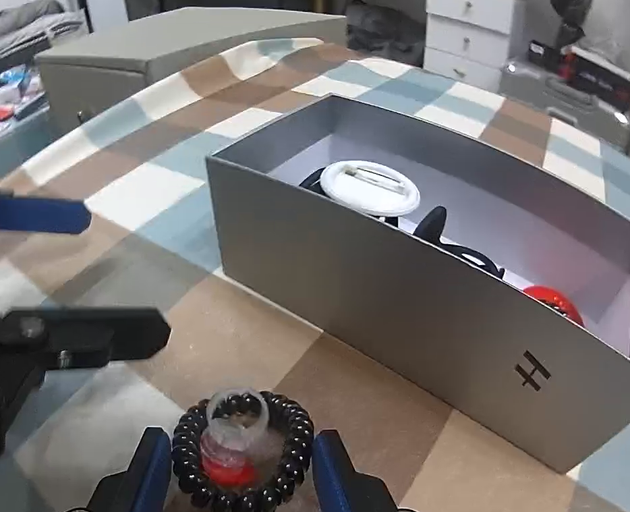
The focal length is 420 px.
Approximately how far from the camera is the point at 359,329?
163 millimetres

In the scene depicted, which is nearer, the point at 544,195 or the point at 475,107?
the point at 544,195

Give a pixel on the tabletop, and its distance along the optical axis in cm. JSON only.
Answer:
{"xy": [469, 471], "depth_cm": 13.1}

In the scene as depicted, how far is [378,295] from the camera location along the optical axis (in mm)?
147

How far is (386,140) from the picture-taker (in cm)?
21.8

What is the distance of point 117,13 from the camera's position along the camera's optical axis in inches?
92.00

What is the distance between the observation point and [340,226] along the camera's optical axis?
140 mm

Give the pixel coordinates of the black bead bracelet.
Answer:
(243, 465)

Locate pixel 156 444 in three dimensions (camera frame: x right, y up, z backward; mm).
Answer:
(-41, -49, -95)

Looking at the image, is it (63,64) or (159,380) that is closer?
(159,380)

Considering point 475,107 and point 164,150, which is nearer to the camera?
point 164,150

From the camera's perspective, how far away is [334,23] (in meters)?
0.572

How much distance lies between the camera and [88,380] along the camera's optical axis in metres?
0.150

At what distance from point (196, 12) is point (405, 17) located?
147.2 centimetres

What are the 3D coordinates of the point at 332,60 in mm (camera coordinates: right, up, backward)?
(30, 251, -492)

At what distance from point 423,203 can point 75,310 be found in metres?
0.180

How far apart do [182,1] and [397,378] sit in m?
2.596

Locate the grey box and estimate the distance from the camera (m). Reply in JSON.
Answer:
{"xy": [401, 296], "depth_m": 0.140}

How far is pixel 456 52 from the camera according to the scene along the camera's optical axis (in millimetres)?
1467

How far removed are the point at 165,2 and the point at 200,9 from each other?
189.1cm
